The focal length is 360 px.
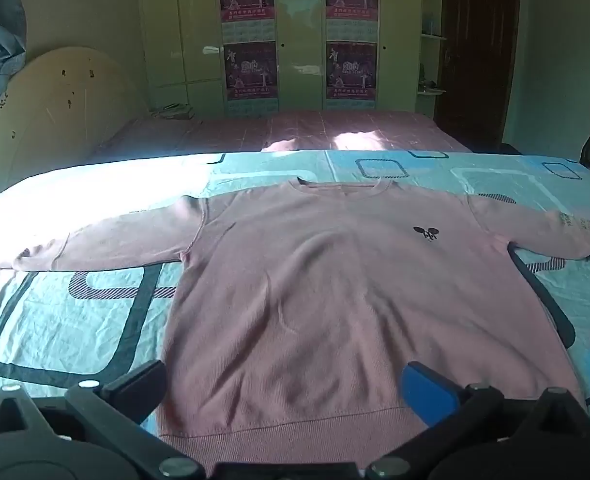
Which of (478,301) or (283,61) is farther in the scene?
(283,61)

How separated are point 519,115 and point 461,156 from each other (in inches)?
118.27

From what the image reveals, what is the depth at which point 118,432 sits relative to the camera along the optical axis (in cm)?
6.6

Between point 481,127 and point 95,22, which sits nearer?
point 95,22

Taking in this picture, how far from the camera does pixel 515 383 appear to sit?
310 mm

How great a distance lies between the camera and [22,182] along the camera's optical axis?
0.80 m

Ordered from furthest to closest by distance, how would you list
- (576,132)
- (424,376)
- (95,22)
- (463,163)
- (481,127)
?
(481,127)
(576,132)
(95,22)
(463,163)
(424,376)

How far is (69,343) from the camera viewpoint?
36.5 centimetres

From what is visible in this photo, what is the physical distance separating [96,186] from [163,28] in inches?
84.77

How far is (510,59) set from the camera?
276.6 cm

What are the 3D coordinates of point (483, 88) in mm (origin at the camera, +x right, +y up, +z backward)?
(1831, 1528, -2963)

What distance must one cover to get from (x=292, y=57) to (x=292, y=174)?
208.8 centimetres

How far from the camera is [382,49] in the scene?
2.42 meters

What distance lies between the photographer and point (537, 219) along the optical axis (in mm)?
601

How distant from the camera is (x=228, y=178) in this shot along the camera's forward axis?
0.74m

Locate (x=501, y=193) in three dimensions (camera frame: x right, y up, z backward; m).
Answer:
(0.448, 0.113, -0.690)

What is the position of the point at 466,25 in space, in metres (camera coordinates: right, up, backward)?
(1.572, 2.023, -2.631)

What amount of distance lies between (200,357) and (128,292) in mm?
162

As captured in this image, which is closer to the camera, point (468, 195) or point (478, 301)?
point (478, 301)

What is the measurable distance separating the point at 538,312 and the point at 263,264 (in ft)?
1.26

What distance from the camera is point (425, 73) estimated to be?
2.83 m

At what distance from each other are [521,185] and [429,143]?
2.980 feet

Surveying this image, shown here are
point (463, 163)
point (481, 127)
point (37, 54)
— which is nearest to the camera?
point (463, 163)
